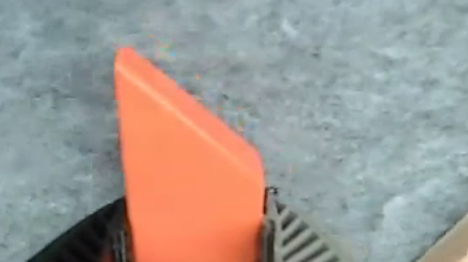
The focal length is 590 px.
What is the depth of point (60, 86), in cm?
11.9
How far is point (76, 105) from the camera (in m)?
0.121
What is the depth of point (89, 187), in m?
0.132
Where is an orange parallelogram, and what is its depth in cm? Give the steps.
Location: (194, 177)
Edges: (127, 203), (264, 190)
Span in pixels = sqrt((264 - 127)**2 + (203 - 190)**2) = 138 px
Real span ~ 2.8 cm
Depth = focal length * real span / span in pixels = 590 * 2.8 / 138 = 12.0 cm
